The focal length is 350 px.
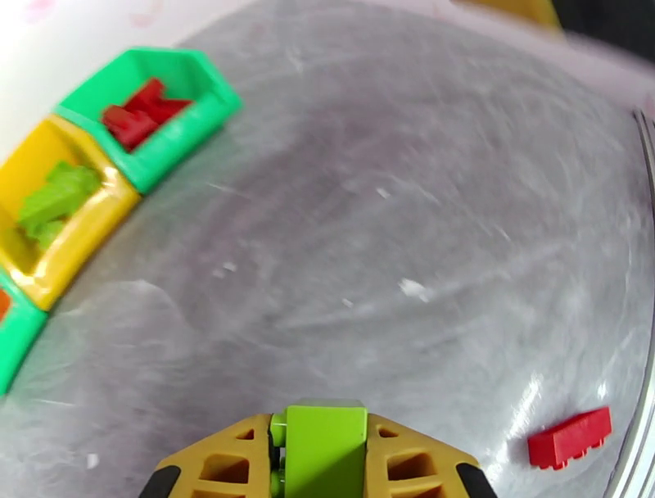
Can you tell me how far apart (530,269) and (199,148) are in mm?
292

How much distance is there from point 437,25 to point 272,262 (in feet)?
1.434

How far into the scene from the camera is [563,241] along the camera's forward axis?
0.211 meters

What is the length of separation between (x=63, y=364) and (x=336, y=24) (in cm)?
51.7

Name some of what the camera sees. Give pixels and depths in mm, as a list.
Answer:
- light green lego (326, 447): 72 mm

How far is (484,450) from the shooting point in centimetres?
15.5

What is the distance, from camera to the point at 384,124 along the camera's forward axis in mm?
281

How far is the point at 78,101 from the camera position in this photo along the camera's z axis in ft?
0.876

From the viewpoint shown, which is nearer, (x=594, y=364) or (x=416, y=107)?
(x=594, y=364)

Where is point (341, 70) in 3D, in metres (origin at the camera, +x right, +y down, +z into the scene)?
(0.026, -0.207, 0.331)

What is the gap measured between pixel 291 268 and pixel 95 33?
47.4 cm

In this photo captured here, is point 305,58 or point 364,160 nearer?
point 364,160

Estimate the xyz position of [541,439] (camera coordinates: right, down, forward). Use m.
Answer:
(0.126, 0.100, 0.137)

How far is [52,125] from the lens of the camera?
0.251 meters

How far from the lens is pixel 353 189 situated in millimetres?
248

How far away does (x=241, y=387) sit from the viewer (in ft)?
0.618

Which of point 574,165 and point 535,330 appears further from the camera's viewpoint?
point 574,165

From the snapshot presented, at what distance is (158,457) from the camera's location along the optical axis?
0.552 ft
